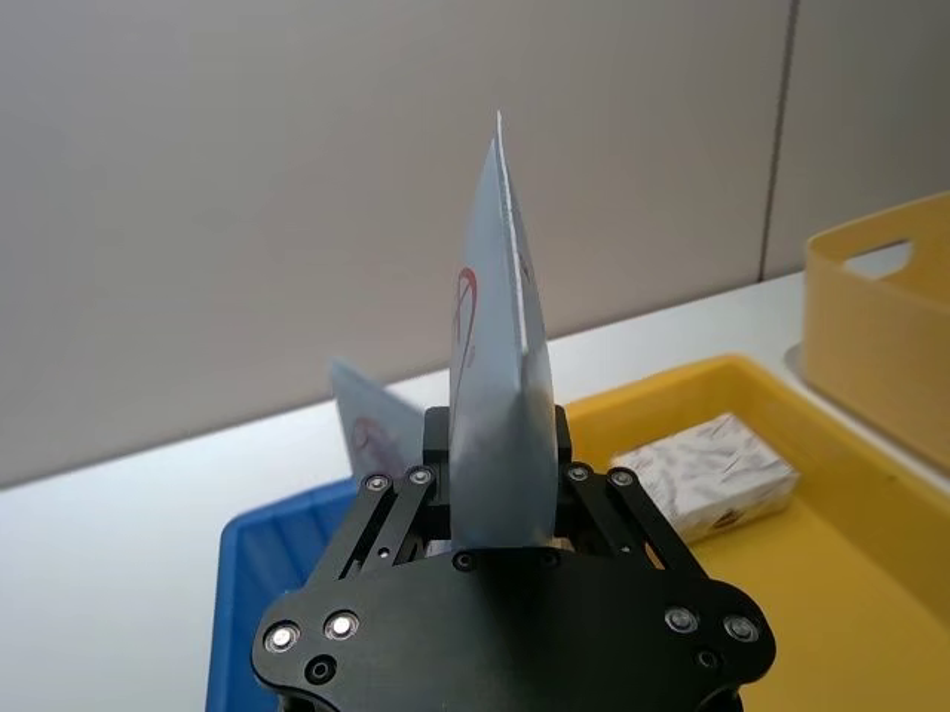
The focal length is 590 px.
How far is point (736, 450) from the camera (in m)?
0.363
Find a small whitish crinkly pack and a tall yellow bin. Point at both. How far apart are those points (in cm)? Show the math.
Small whitish crinkly pack: pixel (710, 475), depth ~ 34.9 cm
Tall yellow bin: pixel (876, 344), depth ~ 37.6 cm
Gap in the image plane ~ 14.4 cm
Depth gap = 37.6 - 34.9 = 2.7 cm
Total distance = sqrt(gap in the image plane**2 + depth gap**2) = sqrt(14.4**2 + 2.7**2) = 14.7 cm
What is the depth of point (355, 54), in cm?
39.5
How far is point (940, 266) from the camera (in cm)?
49.4
